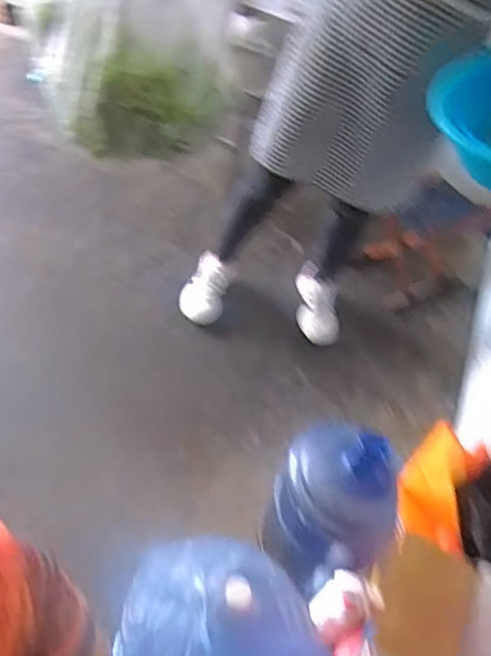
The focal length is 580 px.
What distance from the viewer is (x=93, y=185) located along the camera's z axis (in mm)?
2024

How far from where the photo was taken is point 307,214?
1942 millimetres

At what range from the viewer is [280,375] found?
1605mm

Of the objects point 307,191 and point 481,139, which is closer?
point 481,139

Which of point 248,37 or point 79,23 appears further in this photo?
point 248,37

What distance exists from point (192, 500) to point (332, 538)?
394 millimetres

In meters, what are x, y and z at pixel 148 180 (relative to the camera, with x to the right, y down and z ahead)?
(-0.342, -0.520, 1.975)

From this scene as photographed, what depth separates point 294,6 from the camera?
2251mm

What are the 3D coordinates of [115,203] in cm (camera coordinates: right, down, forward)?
(-45.9, -44.1, 197.3)

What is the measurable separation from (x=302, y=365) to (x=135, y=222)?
79.7 cm

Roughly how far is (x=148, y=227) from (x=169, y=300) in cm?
36.0

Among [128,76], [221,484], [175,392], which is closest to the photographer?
[128,76]

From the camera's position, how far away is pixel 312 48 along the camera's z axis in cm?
116.6

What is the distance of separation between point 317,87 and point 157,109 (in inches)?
21.20

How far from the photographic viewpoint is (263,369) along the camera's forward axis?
161.9cm

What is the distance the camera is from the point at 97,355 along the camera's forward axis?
1.67m

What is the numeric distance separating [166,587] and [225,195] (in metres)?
1.34

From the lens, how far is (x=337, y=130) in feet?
4.24

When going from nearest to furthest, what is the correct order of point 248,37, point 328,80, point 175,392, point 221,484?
point 328,80 < point 221,484 < point 175,392 < point 248,37

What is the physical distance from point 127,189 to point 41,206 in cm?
30.9

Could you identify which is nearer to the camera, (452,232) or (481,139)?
(481,139)

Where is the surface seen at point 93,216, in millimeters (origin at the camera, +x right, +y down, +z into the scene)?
(-534, -391, 1956)

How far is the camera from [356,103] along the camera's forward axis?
1.24 m
